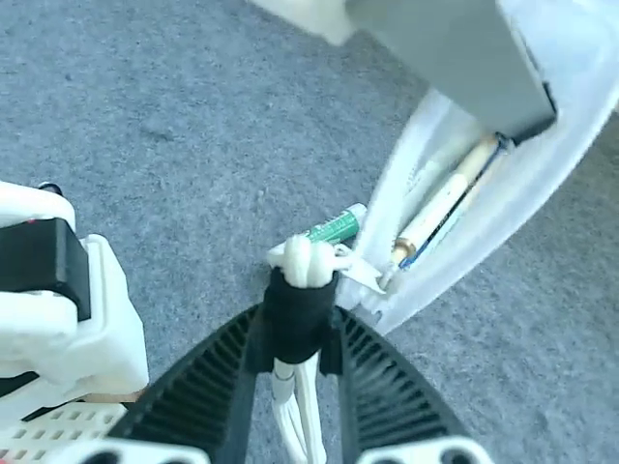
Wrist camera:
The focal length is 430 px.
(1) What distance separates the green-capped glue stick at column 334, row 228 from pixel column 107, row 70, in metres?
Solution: About 0.294 m.
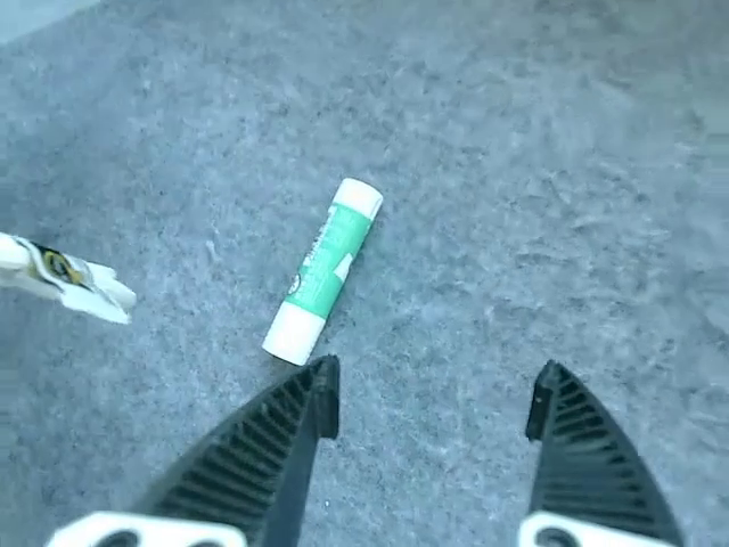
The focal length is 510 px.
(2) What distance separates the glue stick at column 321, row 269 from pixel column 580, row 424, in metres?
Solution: About 0.134 m.
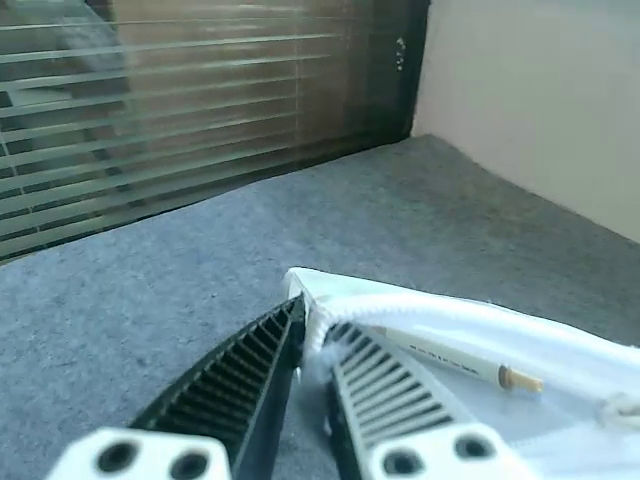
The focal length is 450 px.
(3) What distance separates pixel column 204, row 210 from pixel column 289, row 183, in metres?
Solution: About 0.128 m.
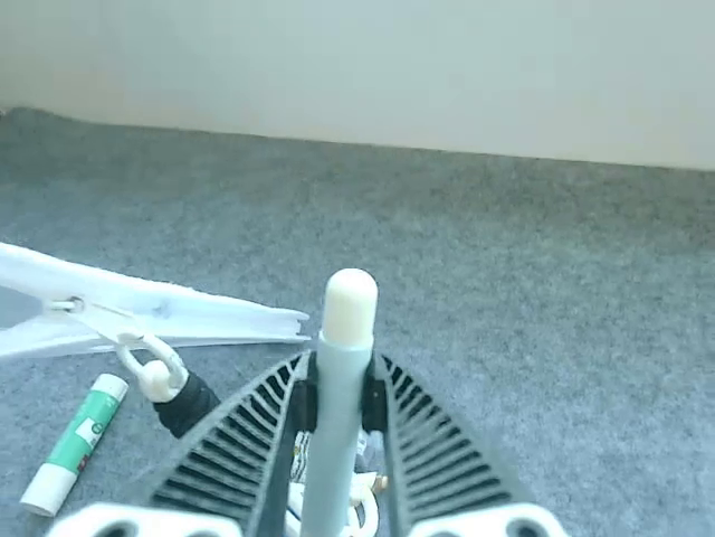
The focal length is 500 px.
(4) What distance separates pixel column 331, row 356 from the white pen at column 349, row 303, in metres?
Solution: About 0.015 m.
